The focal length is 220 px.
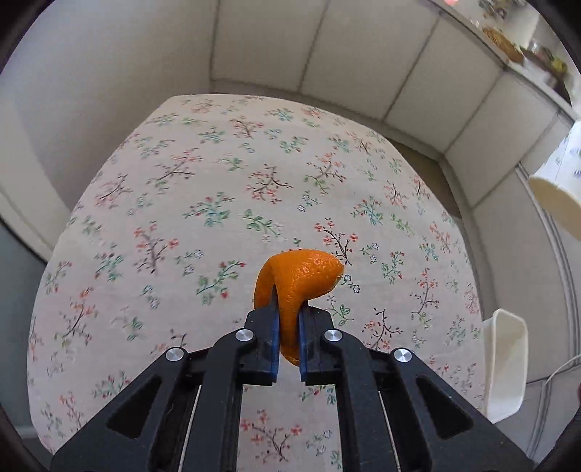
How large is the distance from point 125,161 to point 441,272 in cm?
47.4

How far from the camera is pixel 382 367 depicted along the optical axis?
0.065 metres

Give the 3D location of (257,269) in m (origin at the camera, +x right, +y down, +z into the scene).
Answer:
(-0.032, 0.031, 0.213)

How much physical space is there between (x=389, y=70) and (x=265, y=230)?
0.880m

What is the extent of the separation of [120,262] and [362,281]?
256mm

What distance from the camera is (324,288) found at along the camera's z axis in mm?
105

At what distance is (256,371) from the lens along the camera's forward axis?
63mm

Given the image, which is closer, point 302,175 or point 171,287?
point 171,287

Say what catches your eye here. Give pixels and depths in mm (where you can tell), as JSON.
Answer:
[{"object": "floral bench", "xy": [203, 203], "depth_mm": 235}, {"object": "white bin", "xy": [507, 359]}, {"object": "orange peel", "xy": [296, 287], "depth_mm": 97}]

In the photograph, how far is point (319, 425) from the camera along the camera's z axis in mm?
148

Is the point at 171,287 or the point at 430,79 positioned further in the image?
the point at 430,79

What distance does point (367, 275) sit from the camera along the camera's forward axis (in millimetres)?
238

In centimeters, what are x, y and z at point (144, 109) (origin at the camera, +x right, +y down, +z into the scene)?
(-39.1, -34.3, 43.2)

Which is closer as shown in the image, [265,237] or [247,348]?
[247,348]

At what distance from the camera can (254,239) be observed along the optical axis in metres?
0.228

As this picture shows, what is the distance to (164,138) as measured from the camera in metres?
0.271

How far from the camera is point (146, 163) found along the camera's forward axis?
242 mm

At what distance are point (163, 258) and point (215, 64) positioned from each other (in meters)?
0.925
